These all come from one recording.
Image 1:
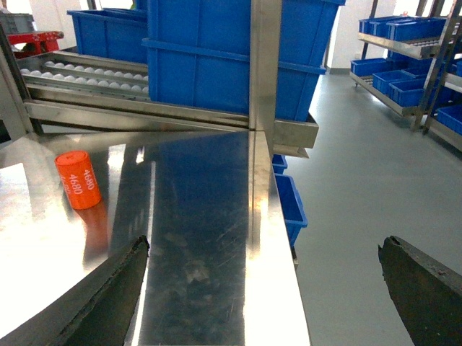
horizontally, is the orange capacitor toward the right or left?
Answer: Left
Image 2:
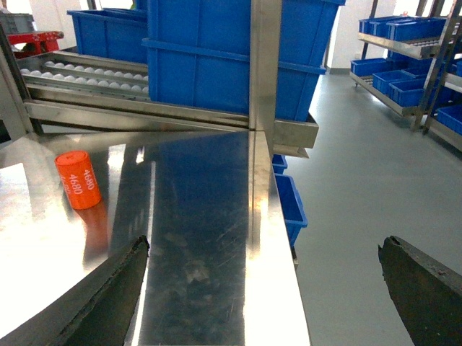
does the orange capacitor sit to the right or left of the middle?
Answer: Left
